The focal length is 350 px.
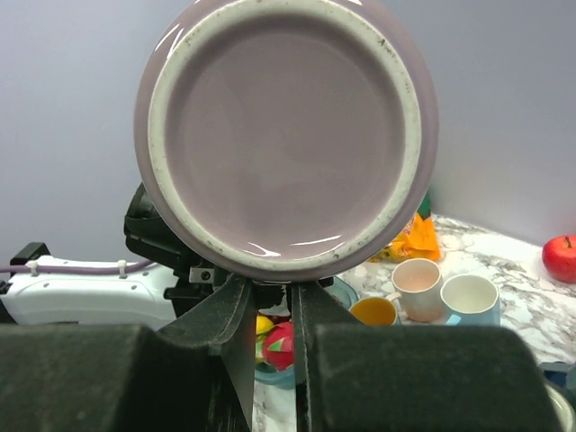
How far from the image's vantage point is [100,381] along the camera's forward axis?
0.032 m

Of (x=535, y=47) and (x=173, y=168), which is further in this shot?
(x=535, y=47)

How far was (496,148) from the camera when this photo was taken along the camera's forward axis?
2.173 feet

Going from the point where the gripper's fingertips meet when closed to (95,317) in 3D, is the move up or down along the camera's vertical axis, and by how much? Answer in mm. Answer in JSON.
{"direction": "down", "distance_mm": 85}

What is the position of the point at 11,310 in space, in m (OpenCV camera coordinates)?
(-0.291, 0.097, 0.364)

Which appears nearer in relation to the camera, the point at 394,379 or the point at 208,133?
the point at 394,379

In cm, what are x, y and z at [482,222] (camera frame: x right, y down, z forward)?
(43.8, 1.1, 79.8)

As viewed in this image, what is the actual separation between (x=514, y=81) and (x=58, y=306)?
0.711 metres

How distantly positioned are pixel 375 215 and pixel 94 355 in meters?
0.075

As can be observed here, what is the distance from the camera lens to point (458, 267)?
2.414 feet

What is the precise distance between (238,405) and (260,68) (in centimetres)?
7.8

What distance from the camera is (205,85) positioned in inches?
3.30

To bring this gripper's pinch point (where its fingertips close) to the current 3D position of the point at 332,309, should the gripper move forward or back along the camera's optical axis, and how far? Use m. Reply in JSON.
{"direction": "back", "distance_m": 0.060}

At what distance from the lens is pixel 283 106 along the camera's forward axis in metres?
0.086

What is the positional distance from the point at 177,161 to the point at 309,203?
3.5 centimetres

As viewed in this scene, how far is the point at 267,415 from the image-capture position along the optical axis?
62.2 centimetres

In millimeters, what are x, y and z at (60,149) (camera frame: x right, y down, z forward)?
(-420, -124, 639)

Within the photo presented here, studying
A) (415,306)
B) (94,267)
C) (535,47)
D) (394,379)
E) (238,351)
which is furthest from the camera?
(415,306)

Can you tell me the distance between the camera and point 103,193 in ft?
2.283

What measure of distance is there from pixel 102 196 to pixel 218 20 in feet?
2.349

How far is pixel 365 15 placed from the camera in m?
0.078

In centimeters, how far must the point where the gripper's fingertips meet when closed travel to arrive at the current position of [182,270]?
19.4

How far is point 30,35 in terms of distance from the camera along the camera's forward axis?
1.865ft

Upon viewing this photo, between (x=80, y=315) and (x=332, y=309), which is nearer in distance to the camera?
(x=332, y=309)

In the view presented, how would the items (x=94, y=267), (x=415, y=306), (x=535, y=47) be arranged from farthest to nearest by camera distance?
(x=415, y=306), (x=535, y=47), (x=94, y=267)

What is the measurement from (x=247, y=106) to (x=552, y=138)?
660 mm

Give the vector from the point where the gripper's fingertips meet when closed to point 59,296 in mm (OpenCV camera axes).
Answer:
(-230, 61, 208)
